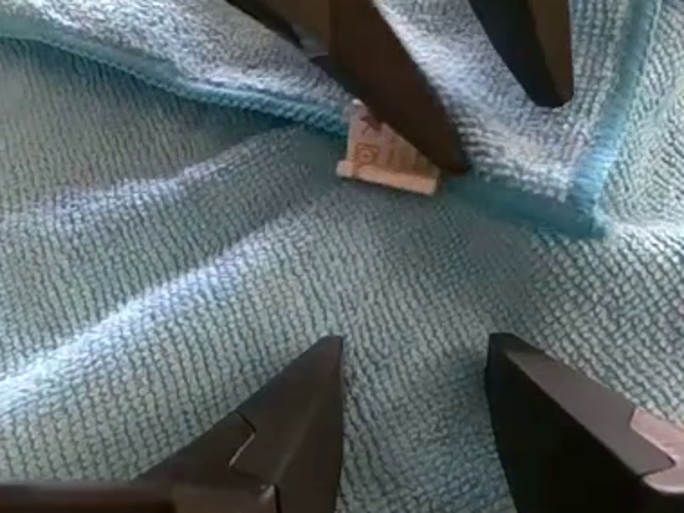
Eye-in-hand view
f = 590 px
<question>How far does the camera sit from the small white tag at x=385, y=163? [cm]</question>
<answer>about 12.9 cm</answer>
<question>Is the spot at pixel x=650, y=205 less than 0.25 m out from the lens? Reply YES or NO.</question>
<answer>YES</answer>
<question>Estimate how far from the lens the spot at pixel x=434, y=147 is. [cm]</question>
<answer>about 11.7 cm</answer>
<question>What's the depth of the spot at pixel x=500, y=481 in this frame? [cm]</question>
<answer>about 10.1 cm</answer>
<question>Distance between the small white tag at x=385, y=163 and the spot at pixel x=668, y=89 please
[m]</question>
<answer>about 0.065 m</answer>
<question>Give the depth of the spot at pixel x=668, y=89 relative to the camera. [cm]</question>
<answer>about 12.7 cm</answer>
